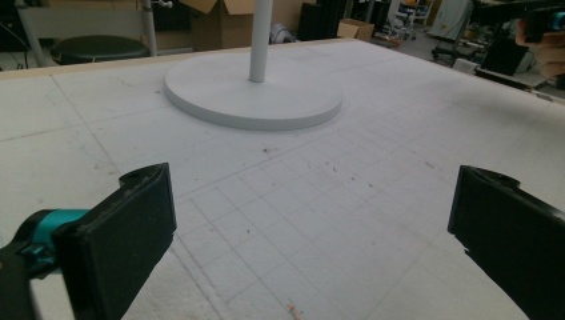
The spot at pixel <161, 279> appears at a camera distance of 13.6 centimeters.
Relative to the camera, the spot at pixel <536, 287> sits at a depth of 6.7 centimeters.
The spot at pixel <175, 284> sits 13.5 centimeters from the camera.
The spot at pixel <424, 191> has a depth from the camera of 22.6 centimeters.
The spot at pixel <379, 139> has a depth from the camera of 28.9 centimeters.
In this image, the depth of the spot at pixel <145, 84> is roughly 32.8 centimeters.
The z-distance from the camera to the spot at pixel <276, 168> is 22.6 centimeters.
In the real scene, the spot at pixel <276, 168> and the spot at pixel <161, 279> are separated by 11.5 centimeters, point to point.
